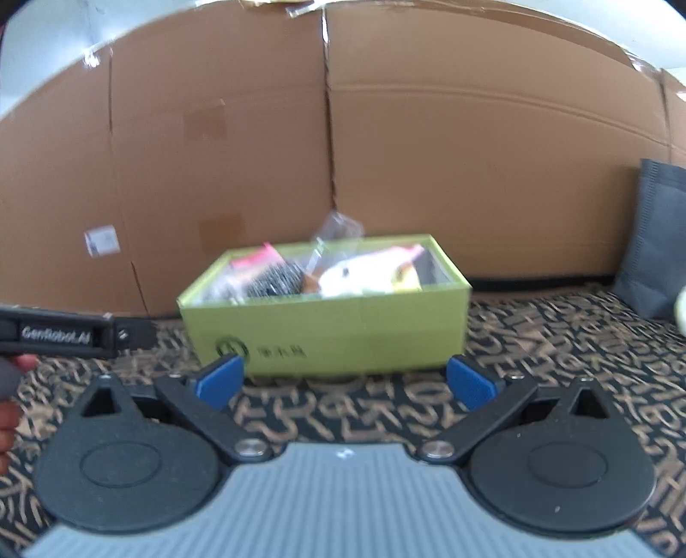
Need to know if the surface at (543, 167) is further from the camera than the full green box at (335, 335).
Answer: yep
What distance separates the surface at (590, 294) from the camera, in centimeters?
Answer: 41.7 cm
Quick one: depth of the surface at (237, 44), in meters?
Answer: 0.314 m
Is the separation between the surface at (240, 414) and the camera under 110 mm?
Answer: nope
